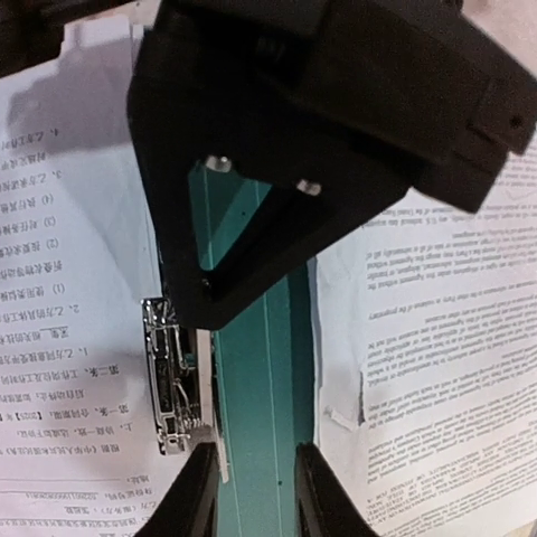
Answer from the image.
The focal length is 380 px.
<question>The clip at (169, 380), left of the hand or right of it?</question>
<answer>left</answer>
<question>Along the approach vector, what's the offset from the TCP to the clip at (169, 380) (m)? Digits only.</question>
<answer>0.054</answer>
